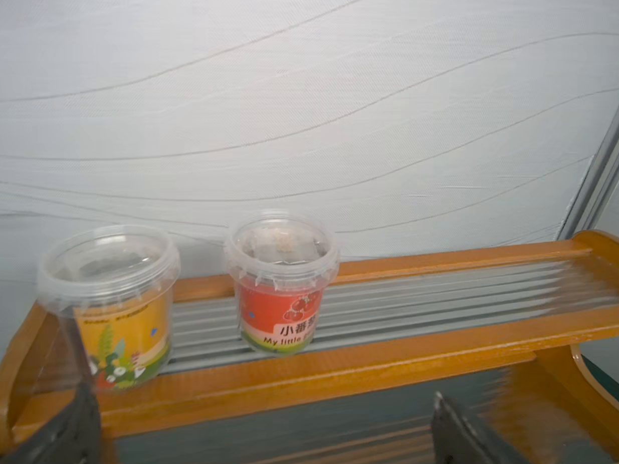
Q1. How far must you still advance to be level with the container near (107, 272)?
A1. Estimated 3.1 in.

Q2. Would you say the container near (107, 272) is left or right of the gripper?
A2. Looks like left.

